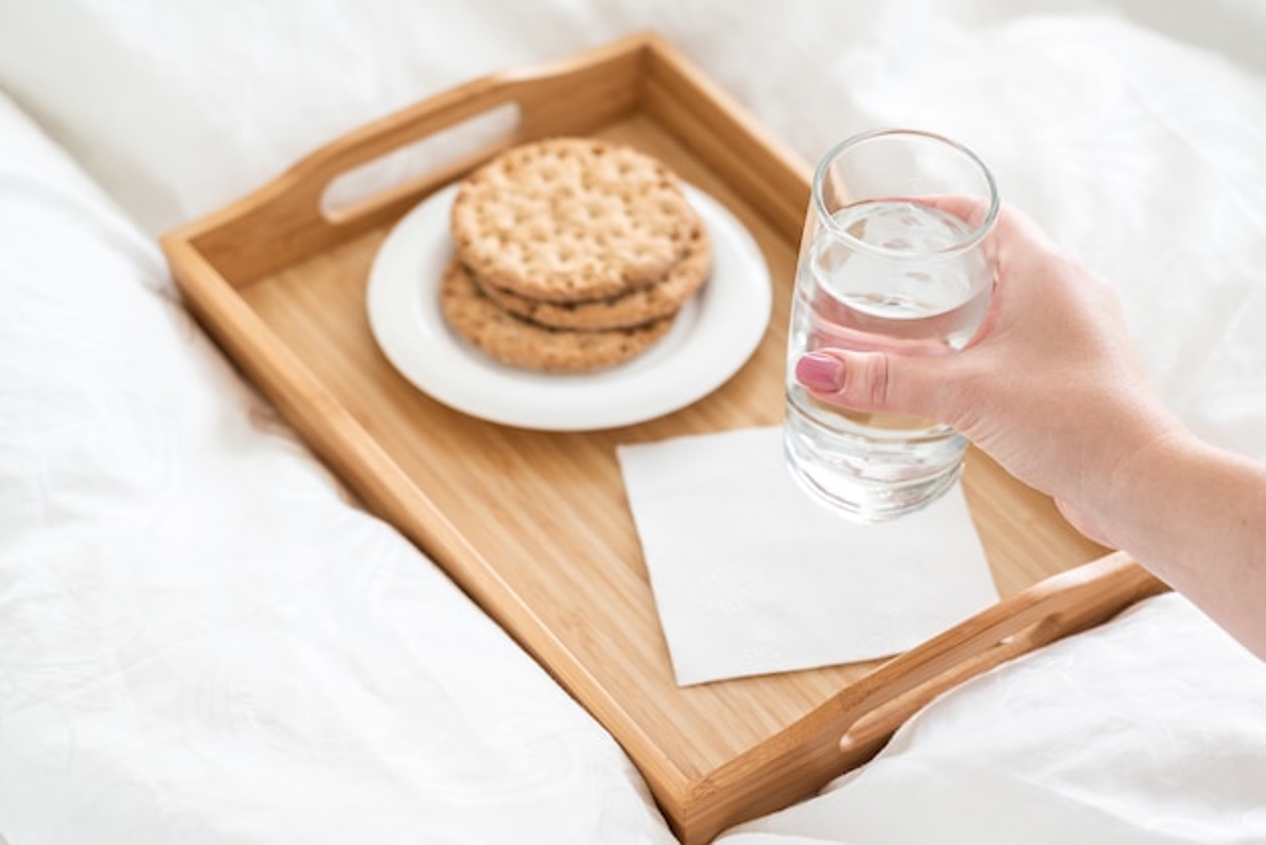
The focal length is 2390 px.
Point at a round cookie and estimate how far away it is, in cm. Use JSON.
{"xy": [571, 219], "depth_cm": 107.9}
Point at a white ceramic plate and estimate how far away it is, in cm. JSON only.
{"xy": [567, 397], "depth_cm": 104.4}
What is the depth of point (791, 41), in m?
1.170
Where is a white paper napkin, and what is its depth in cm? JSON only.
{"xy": [787, 560], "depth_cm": 101.0}
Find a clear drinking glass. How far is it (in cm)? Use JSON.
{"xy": [890, 308], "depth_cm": 90.4}
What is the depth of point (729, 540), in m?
1.019
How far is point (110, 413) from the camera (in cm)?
98.0
